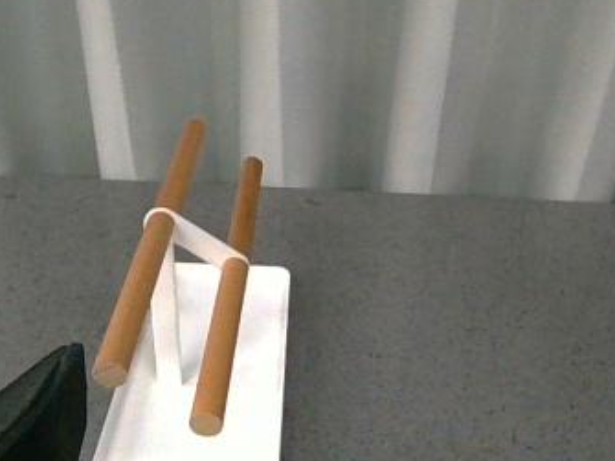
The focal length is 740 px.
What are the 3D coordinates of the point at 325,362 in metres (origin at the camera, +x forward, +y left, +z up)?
(0.505, -0.013, -0.091)

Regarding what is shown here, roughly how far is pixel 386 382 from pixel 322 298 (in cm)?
9.9

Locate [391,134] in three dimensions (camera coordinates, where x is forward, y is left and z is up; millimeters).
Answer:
(687, -79, 90)

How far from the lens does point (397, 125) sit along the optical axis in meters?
0.678

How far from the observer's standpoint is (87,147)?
71.4cm

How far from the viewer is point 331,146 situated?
2.295 ft

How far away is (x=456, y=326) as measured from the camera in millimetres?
545

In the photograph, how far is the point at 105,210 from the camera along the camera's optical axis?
663 millimetres

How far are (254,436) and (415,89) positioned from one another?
1.138 ft

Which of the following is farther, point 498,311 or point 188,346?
point 498,311

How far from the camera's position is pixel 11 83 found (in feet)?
2.225

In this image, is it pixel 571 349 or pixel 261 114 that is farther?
pixel 261 114

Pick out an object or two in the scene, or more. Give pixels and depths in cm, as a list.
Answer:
- desktop [498,397]: 48.5 cm

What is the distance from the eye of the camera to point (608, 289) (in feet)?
1.956

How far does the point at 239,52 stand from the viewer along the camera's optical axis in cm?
64.3

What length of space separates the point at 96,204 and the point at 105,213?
2.1 cm

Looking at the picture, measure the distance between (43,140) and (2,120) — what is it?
0.043m

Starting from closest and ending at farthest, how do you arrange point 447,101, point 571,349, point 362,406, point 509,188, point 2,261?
point 362,406, point 571,349, point 2,261, point 447,101, point 509,188
